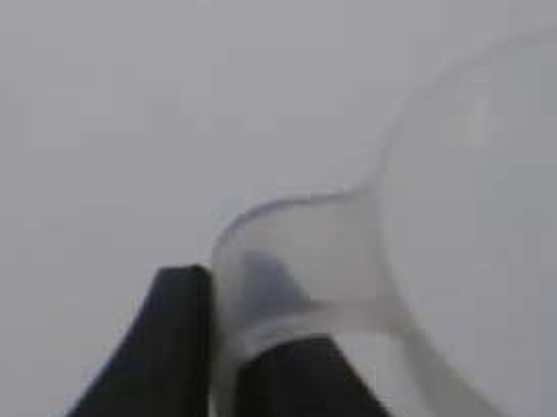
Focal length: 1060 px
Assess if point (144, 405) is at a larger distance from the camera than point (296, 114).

no

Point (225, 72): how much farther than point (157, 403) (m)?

approx. 0.282 m

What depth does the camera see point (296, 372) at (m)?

approx. 0.097 m

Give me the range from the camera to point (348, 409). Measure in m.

approx. 0.092 m

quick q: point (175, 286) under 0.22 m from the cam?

yes

